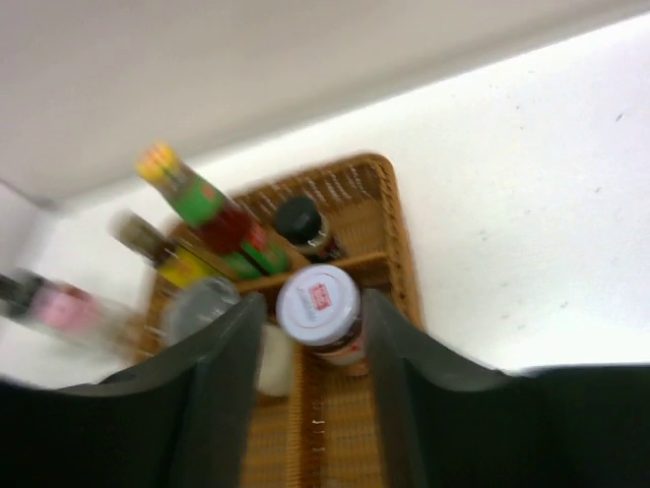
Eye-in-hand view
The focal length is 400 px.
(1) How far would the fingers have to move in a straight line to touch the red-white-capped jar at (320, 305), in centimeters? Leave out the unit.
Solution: 14.5
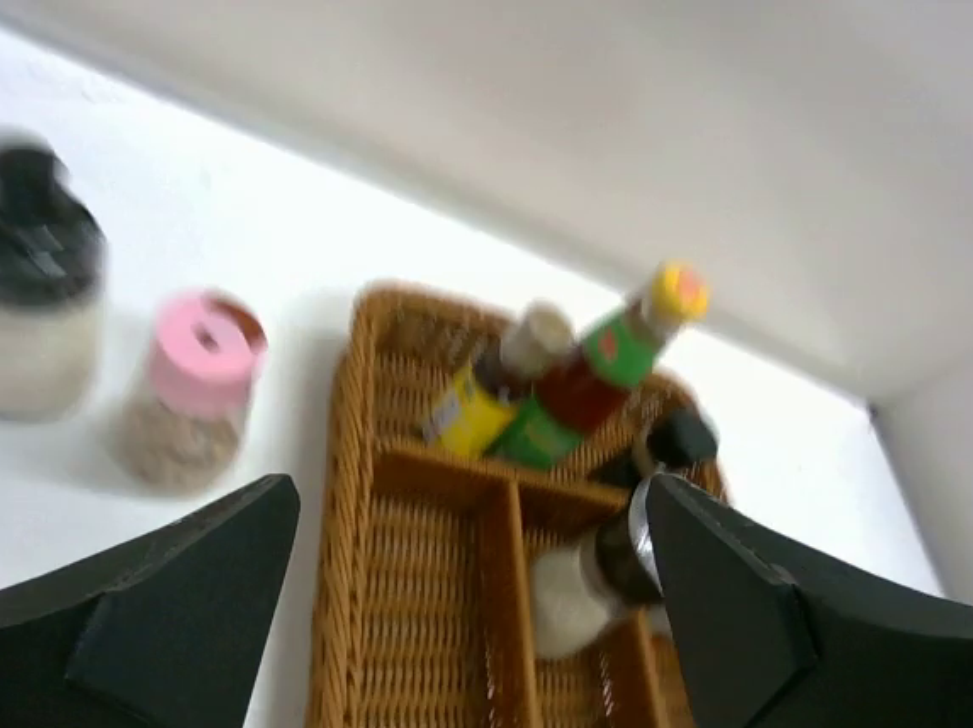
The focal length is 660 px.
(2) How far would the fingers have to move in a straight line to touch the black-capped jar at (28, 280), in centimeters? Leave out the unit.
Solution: 22.4
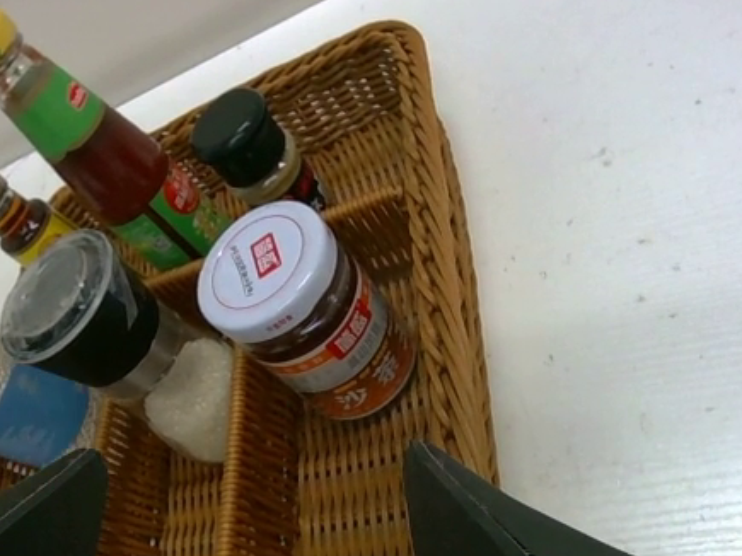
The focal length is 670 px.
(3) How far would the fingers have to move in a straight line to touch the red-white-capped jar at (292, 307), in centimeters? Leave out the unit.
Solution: 11.3
